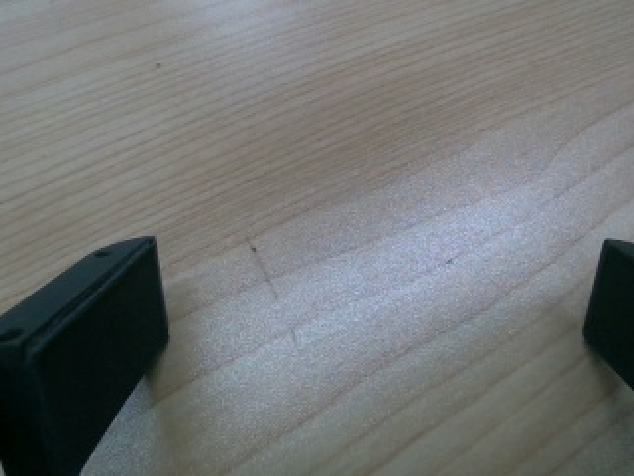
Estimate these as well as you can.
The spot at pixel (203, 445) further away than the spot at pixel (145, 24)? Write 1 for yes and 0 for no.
0

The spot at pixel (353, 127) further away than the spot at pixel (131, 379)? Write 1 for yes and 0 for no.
1

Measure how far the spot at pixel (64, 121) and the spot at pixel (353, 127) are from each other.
3.3 inches

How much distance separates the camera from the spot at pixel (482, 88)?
5.1 inches

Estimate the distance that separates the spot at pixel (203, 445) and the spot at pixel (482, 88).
4.8 inches

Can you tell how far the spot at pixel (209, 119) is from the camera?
5.0 inches

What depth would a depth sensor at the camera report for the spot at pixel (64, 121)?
5.0 inches

